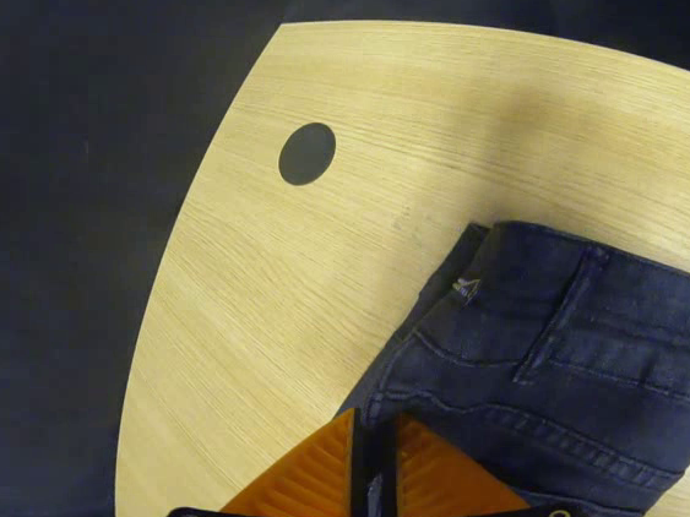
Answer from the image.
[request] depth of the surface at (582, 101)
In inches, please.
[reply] 7.4 in
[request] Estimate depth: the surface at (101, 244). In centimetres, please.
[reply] 33.8 cm
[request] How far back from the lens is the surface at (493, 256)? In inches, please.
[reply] 7.5 in
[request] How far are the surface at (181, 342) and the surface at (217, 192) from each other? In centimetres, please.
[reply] 16.4 cm
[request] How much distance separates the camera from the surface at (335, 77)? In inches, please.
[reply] 11.9 in
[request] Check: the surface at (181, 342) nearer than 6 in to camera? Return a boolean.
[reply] false
